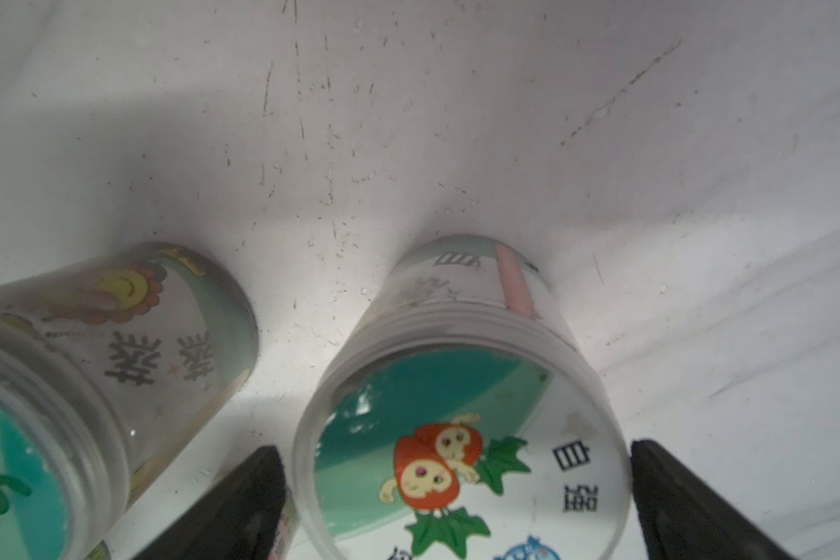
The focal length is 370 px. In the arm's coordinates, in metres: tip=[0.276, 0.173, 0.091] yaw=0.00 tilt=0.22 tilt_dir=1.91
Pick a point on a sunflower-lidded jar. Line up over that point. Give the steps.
Sunflower-lidded jar: at (88, 362)
Spot straight below the gripper: (455, 463)
Gap right in the picture ≈ -0.106 m
Gap up in the picture ≈ 0.017 m
Picture right, in the arm's axes = (cos(yaw), sin(yaw)) = (cos(0.00), sin(0.00)) = (1.000, 0.000)
Picture up, in the arm's axes = (-sin(yaw), cos(yaw)) = (0.000, 1.000)
Move = gap right × picture right + gap up × picture up = -0.106 × (1.000, 0.000) + 0.017 × (0.000, 1.000) = (-0.106, 0.017) m
Goal = tip + move = (0.276, 0.173) + (-0.106, 0.017) = (0.170, 0.190) m
Length of the move = √((-0.106)² + 0.017²) = 0.107 m
Lined up before the move (within 0.02 m)? 0.107 ≥ 0.02, so no
